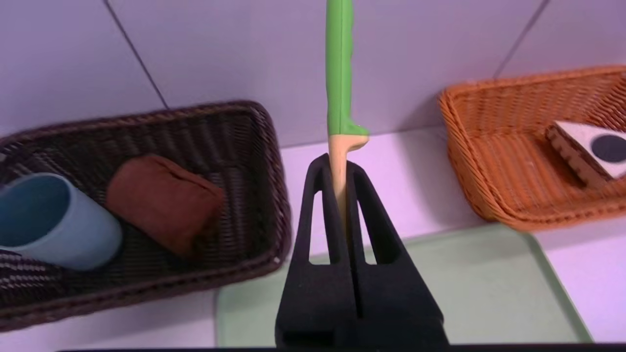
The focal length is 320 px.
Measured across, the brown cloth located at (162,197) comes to 3.1 inches.
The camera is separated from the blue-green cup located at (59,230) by 10.5 inches.
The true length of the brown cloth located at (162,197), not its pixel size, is 5.0 inches.
